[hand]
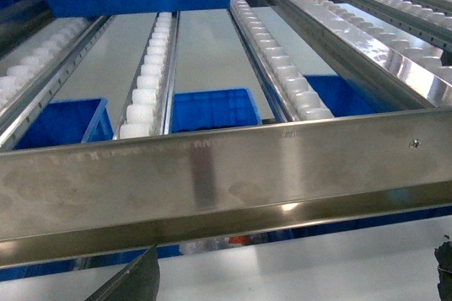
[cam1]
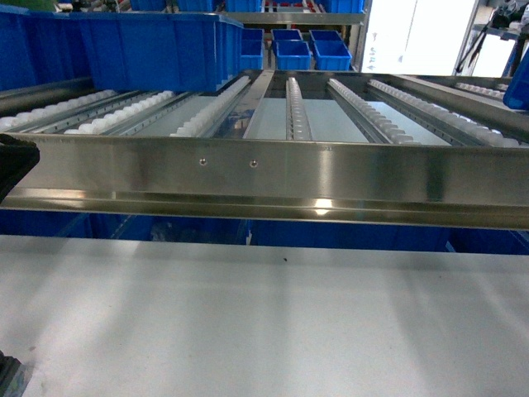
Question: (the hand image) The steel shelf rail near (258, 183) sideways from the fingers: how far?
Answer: 1.3 centimetres to the left

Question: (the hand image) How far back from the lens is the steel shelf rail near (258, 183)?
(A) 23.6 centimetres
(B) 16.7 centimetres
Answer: A

